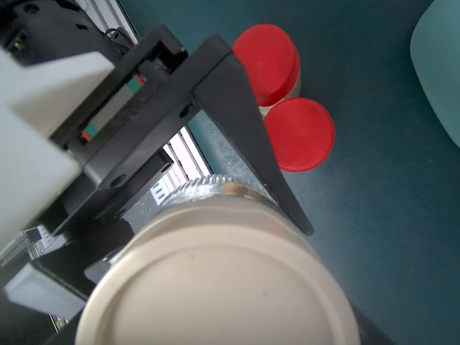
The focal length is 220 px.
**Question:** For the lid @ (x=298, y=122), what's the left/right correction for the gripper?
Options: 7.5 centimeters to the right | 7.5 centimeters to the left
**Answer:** 7.5 centimeters to the right

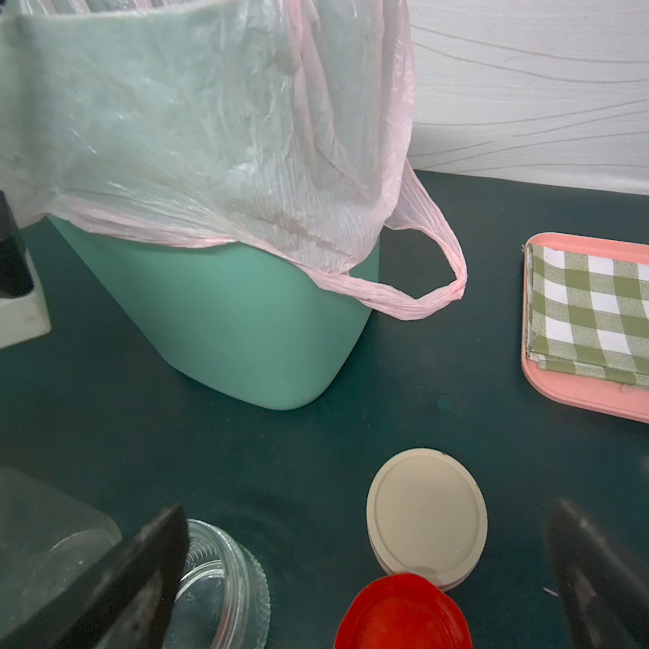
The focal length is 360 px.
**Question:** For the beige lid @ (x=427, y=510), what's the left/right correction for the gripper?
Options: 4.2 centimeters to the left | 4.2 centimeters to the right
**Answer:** 4.2 centimeters to the right

